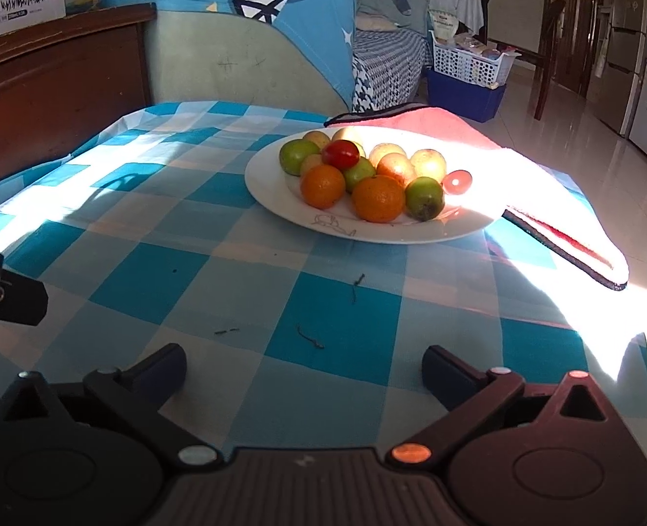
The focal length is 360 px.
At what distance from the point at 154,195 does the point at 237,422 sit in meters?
0.207

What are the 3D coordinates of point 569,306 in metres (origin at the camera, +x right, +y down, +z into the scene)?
(0.157, 0.027, 0.191)

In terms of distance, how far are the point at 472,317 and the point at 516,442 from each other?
0.134 meters

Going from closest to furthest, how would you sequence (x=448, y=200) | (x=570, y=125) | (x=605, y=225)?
(x=448, y=200), (x=605, y=225), (x=570, y=125)

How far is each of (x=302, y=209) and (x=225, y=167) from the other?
0.415 feet

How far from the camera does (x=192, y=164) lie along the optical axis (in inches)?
12.62

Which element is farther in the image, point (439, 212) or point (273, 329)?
point (439, 212)

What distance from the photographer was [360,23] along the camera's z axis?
136.9cm

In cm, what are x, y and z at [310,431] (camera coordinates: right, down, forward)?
(-0.5, 6.6, 13.2)

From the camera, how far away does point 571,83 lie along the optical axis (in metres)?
3.239

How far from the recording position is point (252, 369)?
15.2cm

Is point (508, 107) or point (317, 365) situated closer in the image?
point (317, 365)

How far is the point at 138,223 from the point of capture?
0.237 meters

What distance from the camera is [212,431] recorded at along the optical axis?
128 mm

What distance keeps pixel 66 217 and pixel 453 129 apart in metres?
0.377

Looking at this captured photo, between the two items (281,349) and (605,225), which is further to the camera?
(605,225)

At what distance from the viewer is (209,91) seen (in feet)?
1.562

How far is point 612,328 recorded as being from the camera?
17.6 cm

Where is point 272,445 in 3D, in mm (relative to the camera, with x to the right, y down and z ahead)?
(-19, 70, 126)

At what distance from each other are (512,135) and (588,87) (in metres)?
2.581

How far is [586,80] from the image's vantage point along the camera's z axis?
2923mm

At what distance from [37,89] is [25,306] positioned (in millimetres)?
353

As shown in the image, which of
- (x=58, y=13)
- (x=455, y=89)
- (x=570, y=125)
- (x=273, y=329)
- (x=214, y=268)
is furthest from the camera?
(x=570, y=125)
